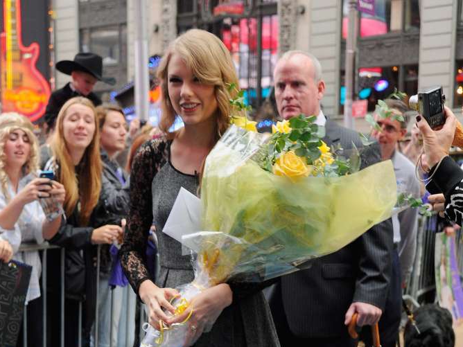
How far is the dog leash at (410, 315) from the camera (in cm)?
471.1
